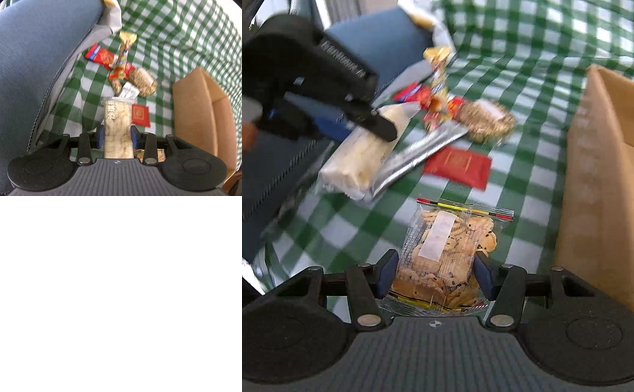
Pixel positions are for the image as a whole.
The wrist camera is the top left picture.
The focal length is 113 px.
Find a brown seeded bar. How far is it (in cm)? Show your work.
Location: (143, 83)
Edge pixels: (133, 68), (152, 94)
Apparent span = sqrt((152 - 133)**2 + (94 - 68)**2) = 32 px
Actual span ~ 8.6 cm
Distance = focal length * actual span / apparent span = 113 * 8.6 / 32 = 30.4 cm
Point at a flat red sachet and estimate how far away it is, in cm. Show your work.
Location: (140, 115)
Edge pixels: (140, 126), (141, 105)
Apparent span = sqrt((141 - 140)**2 + (126 - 105)**2) = 21 px
Actual span ~ 5.2 cm
Distance = focal length * actual span / apparent span = 113 * 5.2 / 21 = 28.0 cm
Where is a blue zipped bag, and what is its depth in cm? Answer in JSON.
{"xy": [38, 60], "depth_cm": 11.0}
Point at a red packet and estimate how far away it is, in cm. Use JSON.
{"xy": [104, 57], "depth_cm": 28.7}
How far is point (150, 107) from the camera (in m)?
0.298
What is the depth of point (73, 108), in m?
0.193
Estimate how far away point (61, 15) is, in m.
0.128
